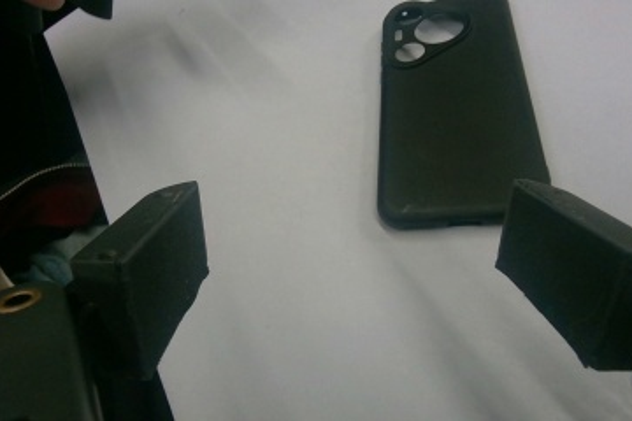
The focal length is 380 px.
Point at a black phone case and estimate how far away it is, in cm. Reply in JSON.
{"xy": [459, 132], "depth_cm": 19.1}
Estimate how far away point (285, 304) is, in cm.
18.3
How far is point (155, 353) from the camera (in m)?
0.074
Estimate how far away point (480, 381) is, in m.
0.143
